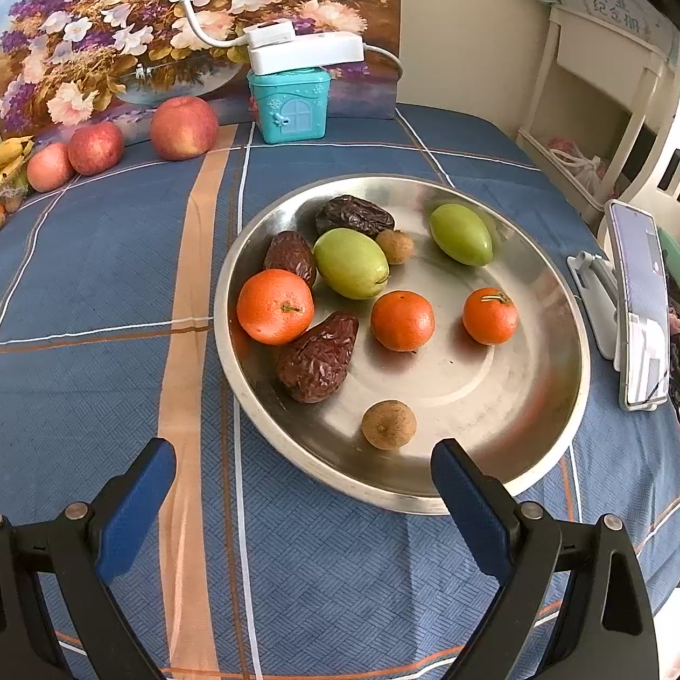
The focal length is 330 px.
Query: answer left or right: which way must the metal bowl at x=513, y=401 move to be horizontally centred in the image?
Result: Left
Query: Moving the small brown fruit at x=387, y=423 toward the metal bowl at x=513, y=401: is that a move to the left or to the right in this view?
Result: Right
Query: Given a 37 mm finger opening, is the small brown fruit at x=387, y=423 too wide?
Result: No
